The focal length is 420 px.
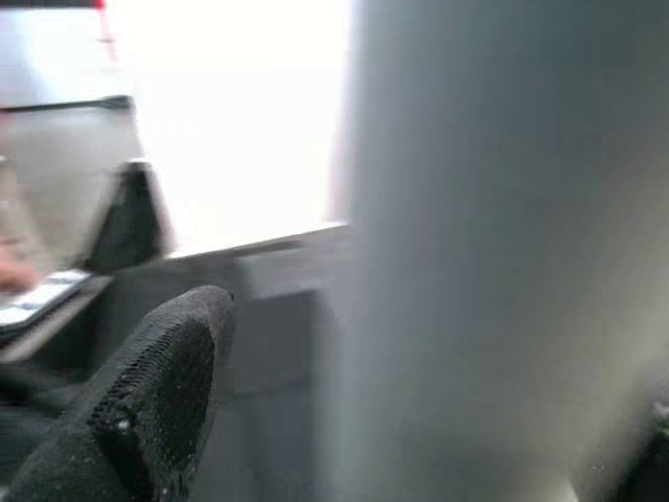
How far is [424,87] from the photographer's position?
0.072 m

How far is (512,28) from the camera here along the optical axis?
61 mm

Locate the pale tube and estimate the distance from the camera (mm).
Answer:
[503, 251], 51 mm

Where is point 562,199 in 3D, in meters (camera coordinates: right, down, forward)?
(0.025, -0.006, 0.047)

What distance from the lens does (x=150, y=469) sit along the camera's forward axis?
0.064 m

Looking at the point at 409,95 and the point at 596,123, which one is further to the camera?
the point at 409,95

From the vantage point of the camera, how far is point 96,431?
59mm

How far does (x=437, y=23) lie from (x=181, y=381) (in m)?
0.073

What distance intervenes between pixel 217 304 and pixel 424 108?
58mm

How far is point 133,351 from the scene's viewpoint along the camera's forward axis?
70 millimetres

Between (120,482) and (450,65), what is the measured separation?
0.266 feet

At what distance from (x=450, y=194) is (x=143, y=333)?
5.7 centimetres

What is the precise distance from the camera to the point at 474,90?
6.6 centimetres

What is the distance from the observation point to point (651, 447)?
0.182 ft

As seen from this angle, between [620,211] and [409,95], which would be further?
[409,95]

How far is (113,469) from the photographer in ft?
0.204

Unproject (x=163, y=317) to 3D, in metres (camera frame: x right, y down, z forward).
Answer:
(-0.032, 0.013, 0.080)
